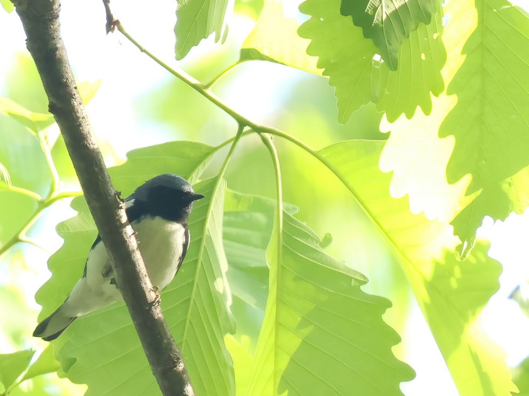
Ignore everything else; how wide is the bird at pixel (153, 243)? [centimetres] 5.0 centimeters
Estimate the camera's range to the bird at pixel (153, 243). [centimetres] 59.4 centimeters
